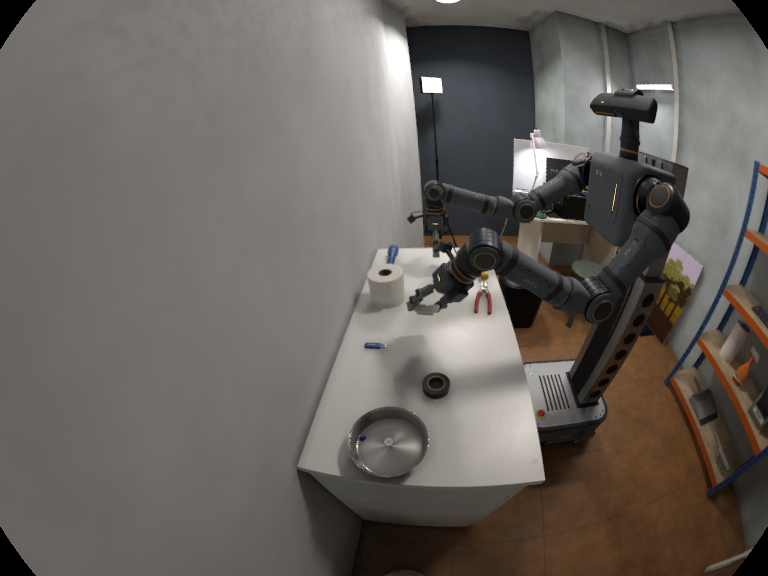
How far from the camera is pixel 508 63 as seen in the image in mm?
1950

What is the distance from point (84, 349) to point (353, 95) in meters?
1.008

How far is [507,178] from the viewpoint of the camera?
2.691 m

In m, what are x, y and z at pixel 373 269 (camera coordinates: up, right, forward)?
(0.058, -0.033, 0.859)

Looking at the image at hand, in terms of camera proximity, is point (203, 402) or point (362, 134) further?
point (362, 134)

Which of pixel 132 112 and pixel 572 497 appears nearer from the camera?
pixel 132 112

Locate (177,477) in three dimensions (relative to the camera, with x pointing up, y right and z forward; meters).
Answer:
(-0.206, -0.225, 0.184)

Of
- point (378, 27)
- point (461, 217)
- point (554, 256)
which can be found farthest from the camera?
point (461, 217)

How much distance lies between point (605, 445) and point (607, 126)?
246.5 centimetres

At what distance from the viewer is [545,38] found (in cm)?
142.3

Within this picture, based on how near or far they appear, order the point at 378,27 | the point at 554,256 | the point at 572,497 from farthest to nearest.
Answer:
the point at 554,256, the point at 378,27, the point at 572,497

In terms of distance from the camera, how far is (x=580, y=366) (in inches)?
38.99

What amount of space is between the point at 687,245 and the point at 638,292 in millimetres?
1516

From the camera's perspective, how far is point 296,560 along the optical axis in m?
0.359

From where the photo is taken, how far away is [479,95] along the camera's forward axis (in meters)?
2.234

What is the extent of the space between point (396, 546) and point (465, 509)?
0.536m

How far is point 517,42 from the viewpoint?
5.826 feet

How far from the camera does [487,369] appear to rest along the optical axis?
60.0 cm

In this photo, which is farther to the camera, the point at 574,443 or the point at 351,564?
the point at 574,443

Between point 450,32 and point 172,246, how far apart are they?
320.2 centimetres

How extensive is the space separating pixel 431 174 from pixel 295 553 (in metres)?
3.163

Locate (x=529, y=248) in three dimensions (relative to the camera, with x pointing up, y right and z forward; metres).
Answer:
(0.322, 1.187, 1.991)

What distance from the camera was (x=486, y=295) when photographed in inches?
32.43
